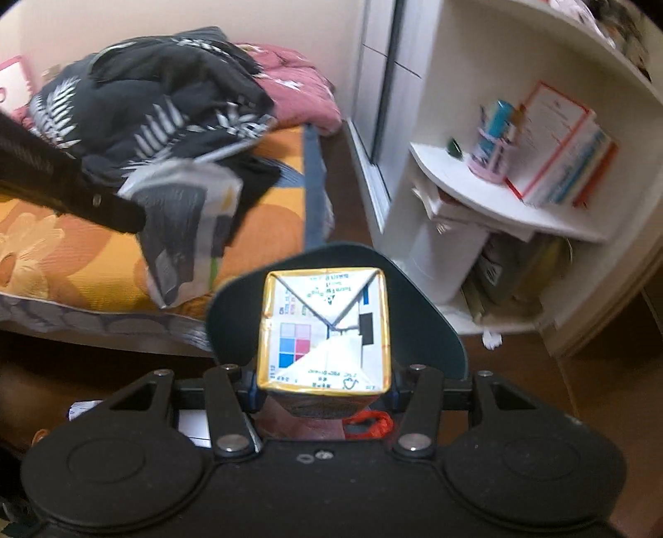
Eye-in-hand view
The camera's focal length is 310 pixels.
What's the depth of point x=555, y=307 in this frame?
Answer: Approximately 79.2 cm.
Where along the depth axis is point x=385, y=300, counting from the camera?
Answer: 9.9 cm from the camera.
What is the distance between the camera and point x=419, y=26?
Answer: 64.8 cm.
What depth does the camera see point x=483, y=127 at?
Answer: Maybe 54.8 cm.
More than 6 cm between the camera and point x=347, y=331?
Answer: Yes.
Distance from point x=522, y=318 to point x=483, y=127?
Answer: Straight line: 63.2 cm.
